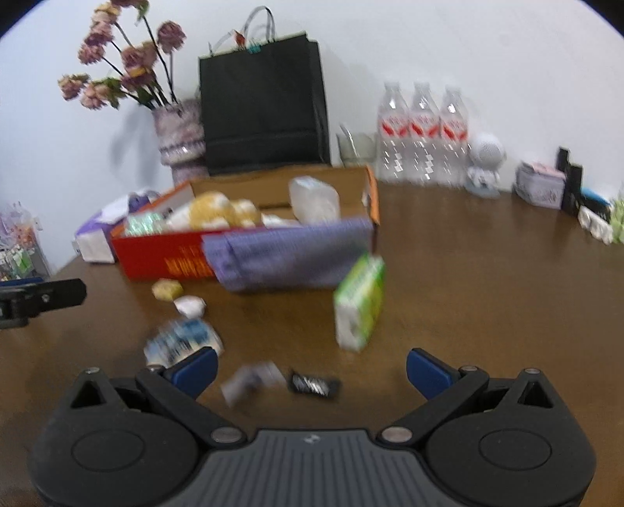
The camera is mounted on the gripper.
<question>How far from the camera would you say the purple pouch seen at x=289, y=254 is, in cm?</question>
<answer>roughly 23.7 cm</answer>
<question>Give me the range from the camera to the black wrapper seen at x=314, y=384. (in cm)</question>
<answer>roughly 19.3 cm</answer>
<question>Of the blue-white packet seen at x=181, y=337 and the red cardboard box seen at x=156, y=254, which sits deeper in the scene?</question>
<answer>the red cardboard box</answer>
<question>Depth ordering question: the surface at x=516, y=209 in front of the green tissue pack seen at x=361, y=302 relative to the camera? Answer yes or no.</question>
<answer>no</answer>
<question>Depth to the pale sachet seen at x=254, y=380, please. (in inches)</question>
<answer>roughly 8.1 in</answer>
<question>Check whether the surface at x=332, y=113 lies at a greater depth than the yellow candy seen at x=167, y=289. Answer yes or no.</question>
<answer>yes</answer>
